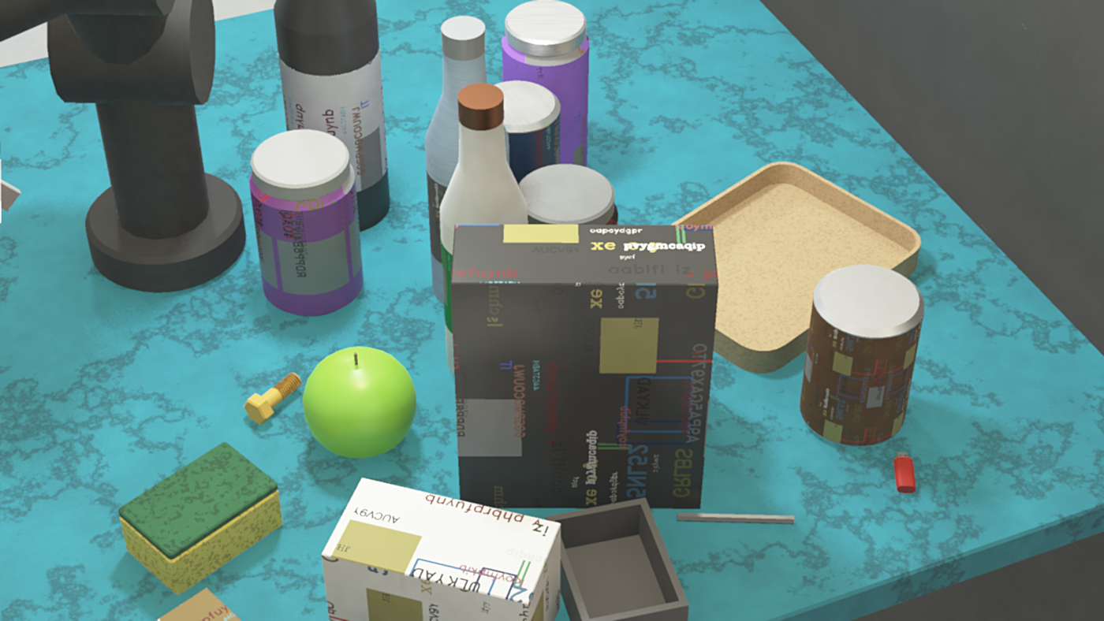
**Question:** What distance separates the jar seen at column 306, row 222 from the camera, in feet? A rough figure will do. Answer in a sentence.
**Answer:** Looking through the camera, the jar seen at column 306, row 222 is about 4 ft away.

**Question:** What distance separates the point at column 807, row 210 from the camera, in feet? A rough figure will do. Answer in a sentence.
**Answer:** Looking through the camera, the point at column 807, row 210 is about 5 ft away.

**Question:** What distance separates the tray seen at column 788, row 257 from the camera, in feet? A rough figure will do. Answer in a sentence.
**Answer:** Looking through the camera, the tray seen at column 788, row 257 is about 5 ft away.

